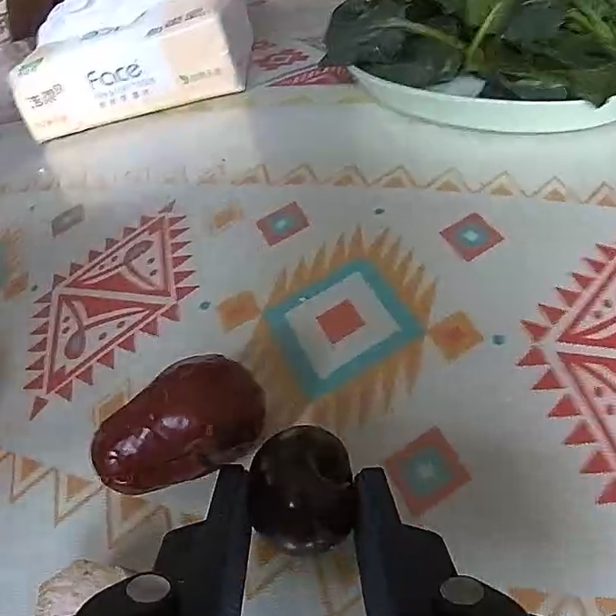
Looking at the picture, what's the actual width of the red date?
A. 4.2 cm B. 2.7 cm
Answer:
B
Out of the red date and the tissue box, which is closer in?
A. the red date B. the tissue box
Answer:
A
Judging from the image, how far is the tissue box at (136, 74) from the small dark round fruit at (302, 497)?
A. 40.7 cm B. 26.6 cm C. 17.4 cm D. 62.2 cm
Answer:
B
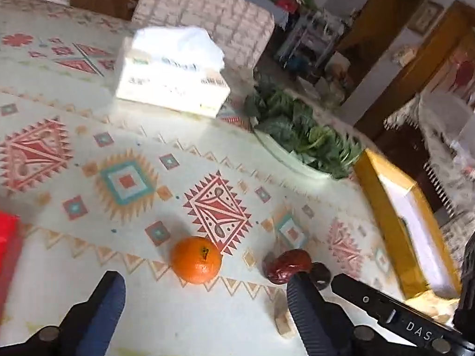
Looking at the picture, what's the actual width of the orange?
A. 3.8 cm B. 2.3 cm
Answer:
A
